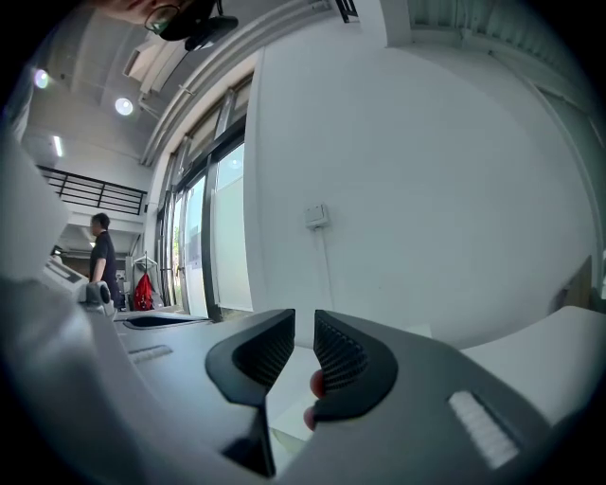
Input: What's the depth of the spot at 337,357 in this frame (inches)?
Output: 2.8in
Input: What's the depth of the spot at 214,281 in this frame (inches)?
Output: 51.6in
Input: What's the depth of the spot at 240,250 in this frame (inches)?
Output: 46.5in
